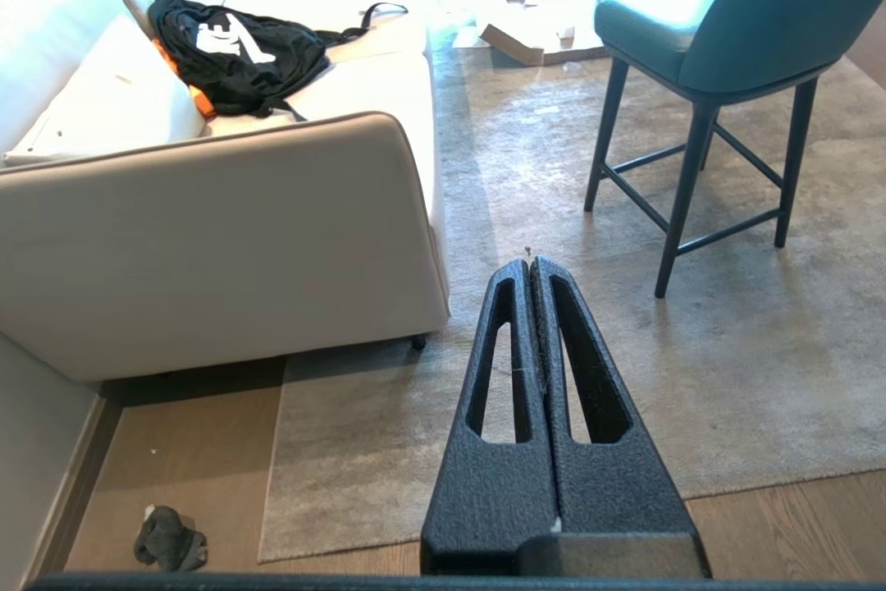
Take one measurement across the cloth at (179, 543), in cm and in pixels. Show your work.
Real size ≈ 13.4 cm
Endpoints: (140, 530), (208, 553)
Size in the image = sqrt((208 - 140)^2 + (553 - 530)^2) = 72 px
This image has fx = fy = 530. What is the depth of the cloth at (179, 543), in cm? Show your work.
Distance = focal length * real size / size in the image = 530 * 13.4 / 72 = 98.6 cm
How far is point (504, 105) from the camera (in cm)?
192.8
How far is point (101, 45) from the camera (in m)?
1.058
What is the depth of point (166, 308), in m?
0.995
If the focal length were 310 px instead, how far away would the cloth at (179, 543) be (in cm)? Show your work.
Distance = focal length * real size / size in the image = 310 * 13.4 / 72 = 57.7 cm
